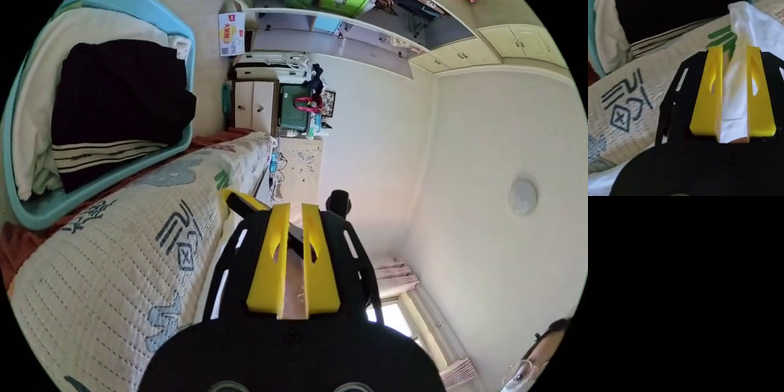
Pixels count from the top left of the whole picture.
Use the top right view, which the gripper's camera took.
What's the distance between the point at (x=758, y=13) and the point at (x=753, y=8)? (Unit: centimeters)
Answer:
roughly 1.8cm
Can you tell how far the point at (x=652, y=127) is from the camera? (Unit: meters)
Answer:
roughly 0.270m
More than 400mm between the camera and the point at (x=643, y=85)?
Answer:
no
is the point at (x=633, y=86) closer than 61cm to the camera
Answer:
yes
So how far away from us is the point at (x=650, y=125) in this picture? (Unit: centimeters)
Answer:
roughly 27.1cm
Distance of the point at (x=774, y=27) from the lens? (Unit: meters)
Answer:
roughly 0.248m
